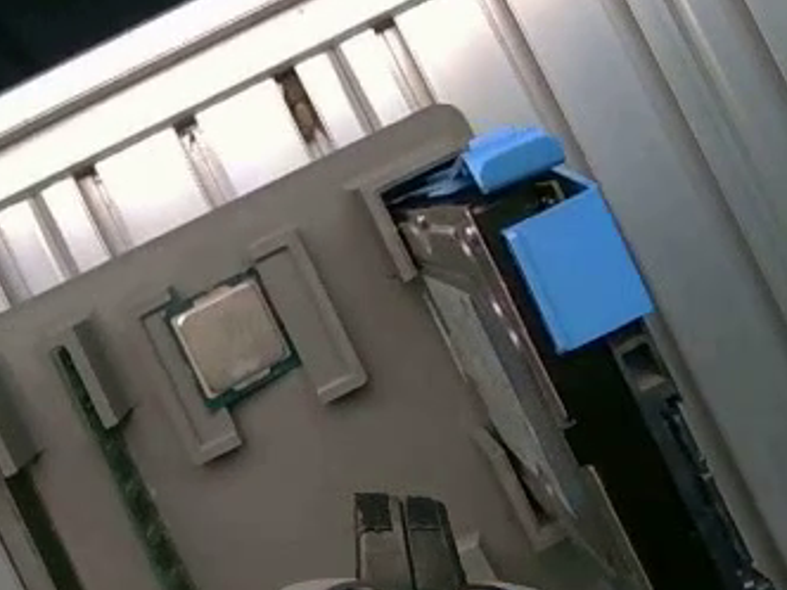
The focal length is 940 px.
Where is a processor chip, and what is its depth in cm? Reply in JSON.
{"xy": [228, 332], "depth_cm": 31.9}
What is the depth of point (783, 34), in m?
0.345
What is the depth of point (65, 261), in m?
0.337
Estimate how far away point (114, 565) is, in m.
0.324
